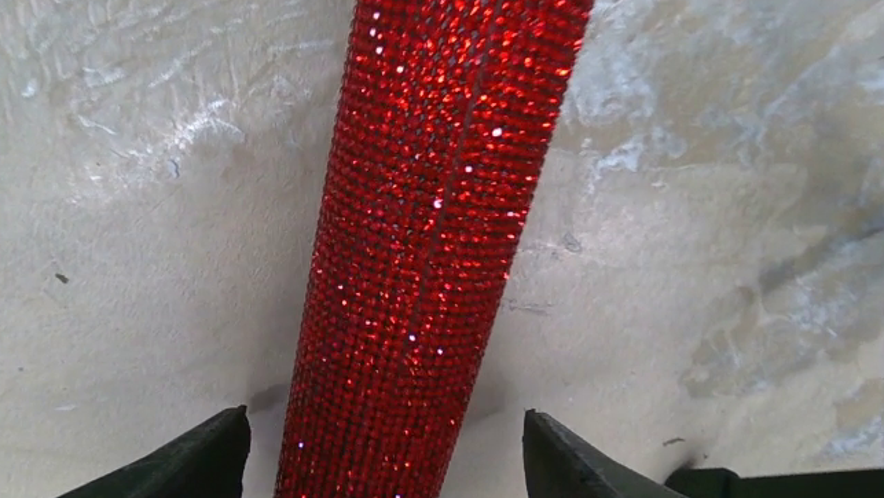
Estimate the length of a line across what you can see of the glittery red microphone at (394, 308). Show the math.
Actual size ≈ 3.5 cm
Opposite edges: (310, 284), (488, 335)
Apparent size = √((488 - 310)² + (335 - 284)²) = 185 px
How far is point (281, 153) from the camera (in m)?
0.129
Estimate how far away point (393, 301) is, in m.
0.102
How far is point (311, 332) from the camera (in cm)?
11.4
